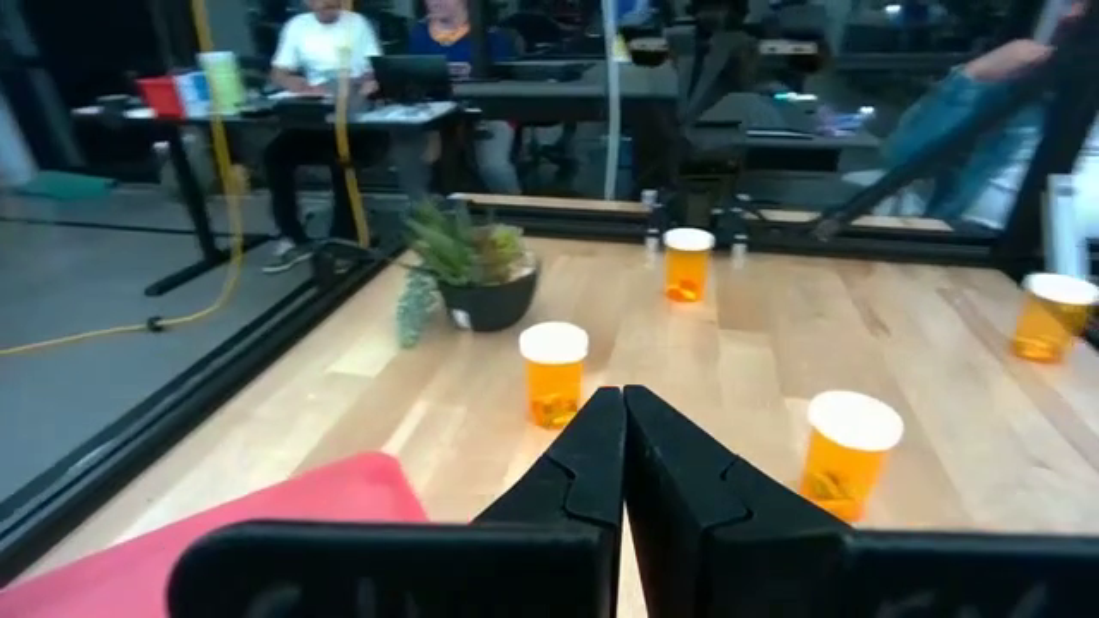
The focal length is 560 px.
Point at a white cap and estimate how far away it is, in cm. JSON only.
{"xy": [555, 340], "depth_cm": 38.7}
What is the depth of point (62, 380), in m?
1.823
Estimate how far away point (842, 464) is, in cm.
30.7
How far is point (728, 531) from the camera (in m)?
0.056
